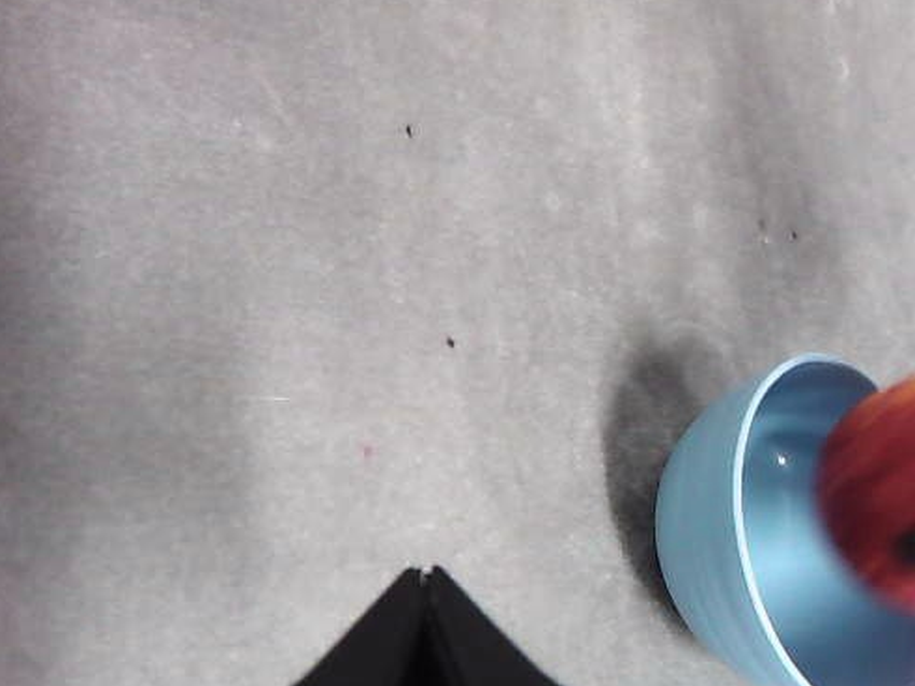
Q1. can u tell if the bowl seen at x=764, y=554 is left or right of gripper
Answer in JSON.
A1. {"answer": "right"}

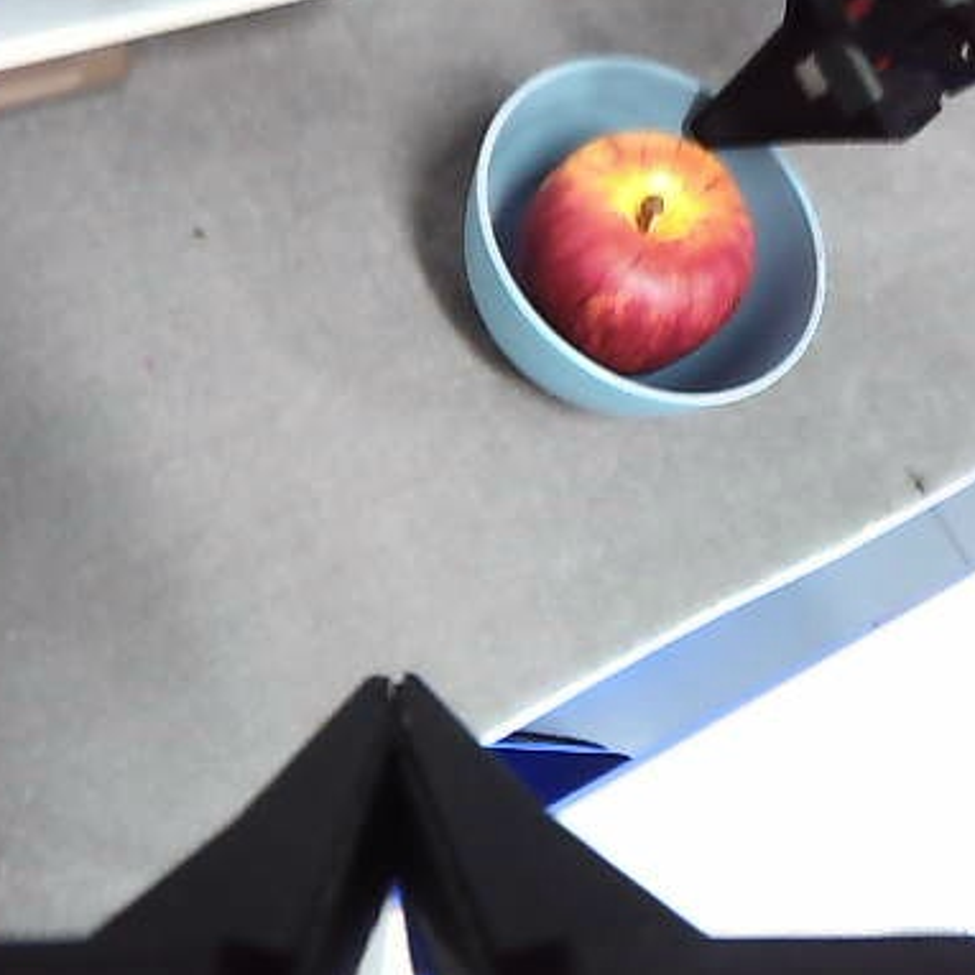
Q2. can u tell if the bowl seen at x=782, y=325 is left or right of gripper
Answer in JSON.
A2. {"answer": "right"}

